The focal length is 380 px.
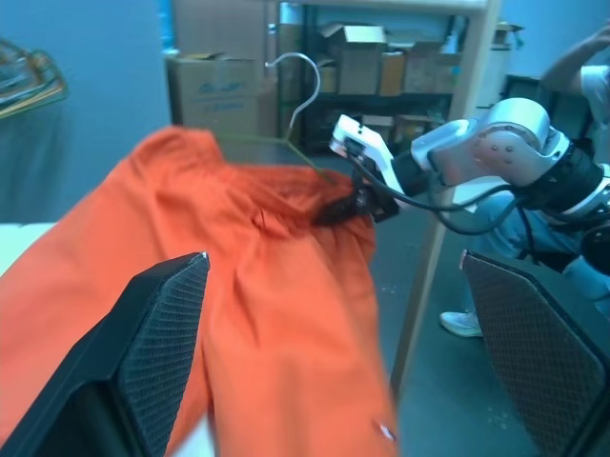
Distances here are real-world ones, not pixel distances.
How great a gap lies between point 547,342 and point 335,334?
216mm

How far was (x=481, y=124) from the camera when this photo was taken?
1.102ft

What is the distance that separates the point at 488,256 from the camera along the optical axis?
97 millimetres

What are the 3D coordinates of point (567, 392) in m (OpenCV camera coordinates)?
(0.046, 0.028, 0.065)

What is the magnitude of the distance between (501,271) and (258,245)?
301mm

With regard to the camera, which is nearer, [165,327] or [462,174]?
[165,327]

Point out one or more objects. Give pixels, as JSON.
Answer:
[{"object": "wire hanger", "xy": [317, 84]}]

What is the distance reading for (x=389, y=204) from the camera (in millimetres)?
390

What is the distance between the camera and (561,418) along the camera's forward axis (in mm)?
66

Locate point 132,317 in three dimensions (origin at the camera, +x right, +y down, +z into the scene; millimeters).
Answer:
(-31, 16, 68)

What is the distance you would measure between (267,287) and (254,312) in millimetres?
33

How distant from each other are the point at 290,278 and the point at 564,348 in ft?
0.90

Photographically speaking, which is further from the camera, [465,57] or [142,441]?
[465,57]

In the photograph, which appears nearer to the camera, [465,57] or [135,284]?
[135,284]

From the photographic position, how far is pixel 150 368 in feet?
0.22

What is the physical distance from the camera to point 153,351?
2.73 inches

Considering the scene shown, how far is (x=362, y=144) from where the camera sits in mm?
373

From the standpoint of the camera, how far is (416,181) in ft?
1.28
